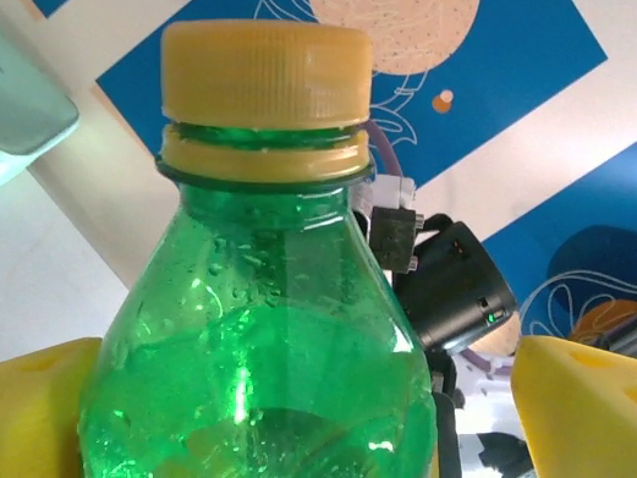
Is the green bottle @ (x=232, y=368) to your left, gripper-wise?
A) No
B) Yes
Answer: B
